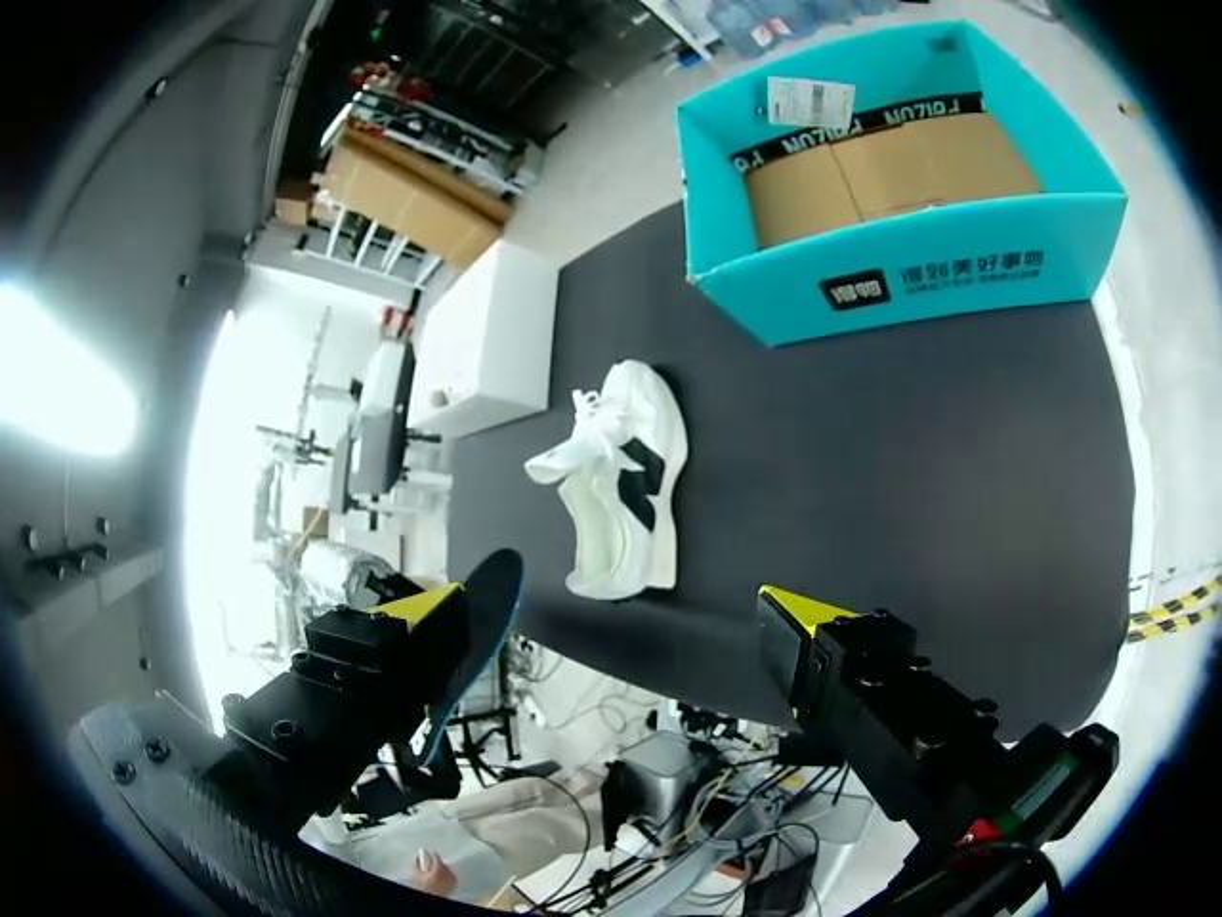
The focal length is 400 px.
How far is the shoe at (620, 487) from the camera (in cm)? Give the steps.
Actual span ≈ 24.9 cm
Edges: (585, 391), (656, 587)
Span in pixels = sqrt((656 - 585)^2 + (587 - 391)^2) = 208 px
Depth = focal length * actual span / span in pixels = 400 * 24.9 / 208 = 47.9 cm
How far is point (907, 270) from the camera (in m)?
0.229
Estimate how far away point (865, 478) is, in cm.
32.3
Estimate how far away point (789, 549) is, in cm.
36.6
